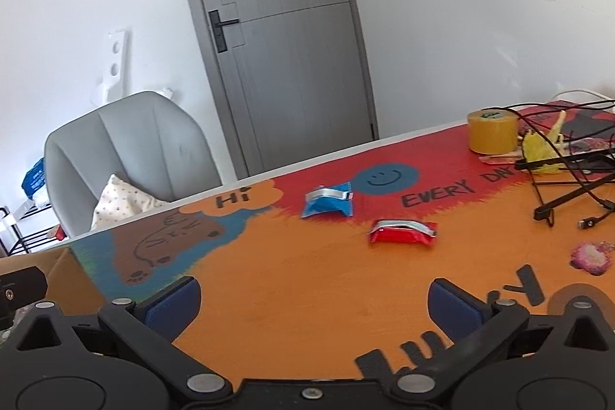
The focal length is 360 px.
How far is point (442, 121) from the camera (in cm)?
134.1
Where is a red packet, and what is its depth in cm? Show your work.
Position in the image: (403, 232)
Edge pixels: (370, 230), (435, 233)
Span in pixels = √((435 - 370)² + (233 - 230)²) = 65 px
Real span ≈ 6.6 cm
Depth = focal length × real span / span in pixels = 360 × 6.6 / 65 = 36.6 cm
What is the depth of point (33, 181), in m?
1.589
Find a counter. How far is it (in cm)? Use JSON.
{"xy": [302, 281], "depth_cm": 33.1}
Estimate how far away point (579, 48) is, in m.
0.589
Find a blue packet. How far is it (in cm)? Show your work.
Position in the image: (327, 199)
Edge pixels: (305, 200), (352, 199)
Span in pixels = √((352 - 305)² + (200 - 199)²) = 47 px
Real span ≈ 5.6 cm
Depth = focal length × real span / span in pixels = 360 × 5.6 / 47 = 42.9 cm
